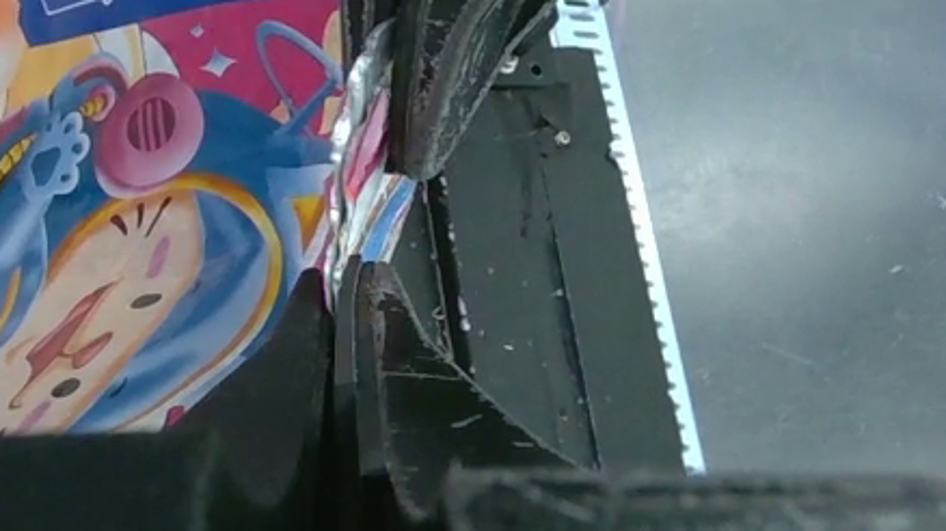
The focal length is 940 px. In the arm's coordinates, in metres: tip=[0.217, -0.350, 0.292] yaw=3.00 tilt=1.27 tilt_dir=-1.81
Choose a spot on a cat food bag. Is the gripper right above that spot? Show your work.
Cat food bag: at (63, 210)
Spot straight below the gripper: (144, 445)
Error right in the image ≈ -0.045 m
Error up in the image ≈ 0.038 m
Image right, in the arm's axes = (cos(yaw), sin(yaw)) = (cos(3.00), sin(3.00)) = (-0.990, 0.141)
Image up, in the arm's axes = (-sin(yaw), cos(yaw)) = (-0.141, -0.990)
Move = error right * image right + error up * image up = -0.045 * (-0.990, 0.141) + 0.038 * (-0.141, -0.990) = (0.039, -0.044) m
Goal = tip + move = (0.217, -0.350) + (0.039, -0.044) = (0.256, -0.394) m
Length of the move = sqrt(0.039^2 + (-0.044)^2) = 0.059 m
Lined up (within 0.02 m)? 0.059 >= 0.02, so no
